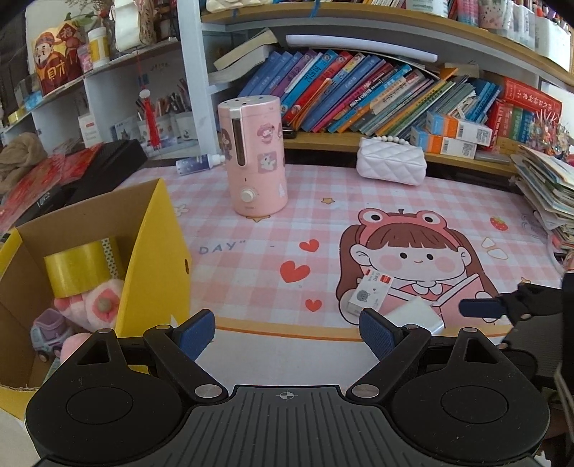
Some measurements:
range to the spot at (x=329, y=321): 9.9 inches
the yellow box at (x=158, y=259) depth from viewpoint: 7.9 inches
distance camera to the spot at (x=487, y=71): 17.1 inches
camera-to-spot at (x=308, y=182) distance: 18.3 inches
Euclidean distance the yellow box at (x=158, y=259) to the tape roll at (x=77, y=268): 3.6 inches
the spot at (x=203, y=235) vs the tape roll at (x=77, y=268) depth delta: 6.7 inches
estimated depth of the spot at (x=66, y=198): 17.6 inches
camera range to the spot at (x=317, y=302): 10.6 inches
